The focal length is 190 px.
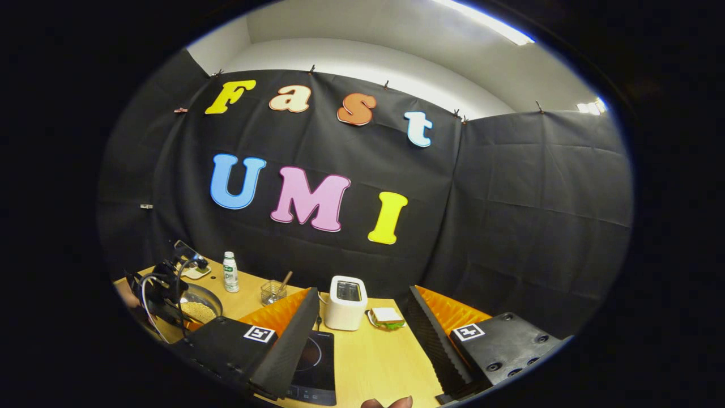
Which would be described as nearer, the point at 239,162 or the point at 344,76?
the point at 239,162

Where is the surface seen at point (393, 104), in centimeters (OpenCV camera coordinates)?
(20.3, -79.4, 104.3)

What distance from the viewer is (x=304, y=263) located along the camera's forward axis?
2.978ft

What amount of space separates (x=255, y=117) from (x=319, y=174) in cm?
58.8

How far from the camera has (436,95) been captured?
49.01 inches

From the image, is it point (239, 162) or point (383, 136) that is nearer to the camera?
point (239, 162)

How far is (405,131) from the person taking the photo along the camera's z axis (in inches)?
40.91

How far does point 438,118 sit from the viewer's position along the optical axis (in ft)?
3.69

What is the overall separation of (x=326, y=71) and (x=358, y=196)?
1.16 metres

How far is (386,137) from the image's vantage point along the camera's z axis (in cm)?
101.1

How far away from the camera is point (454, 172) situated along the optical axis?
1.12m

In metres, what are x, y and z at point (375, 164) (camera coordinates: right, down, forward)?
(0.069, -0.277, 0.992)

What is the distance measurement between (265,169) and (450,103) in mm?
1616

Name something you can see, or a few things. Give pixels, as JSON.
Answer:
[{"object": "pot", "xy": [199, 309]}, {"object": "cooktop", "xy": [317, 357]}]

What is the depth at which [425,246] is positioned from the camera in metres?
1.06

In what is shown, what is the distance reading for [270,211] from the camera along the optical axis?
0.88m

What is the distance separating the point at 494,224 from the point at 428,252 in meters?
0.46

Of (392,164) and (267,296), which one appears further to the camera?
(392,164)
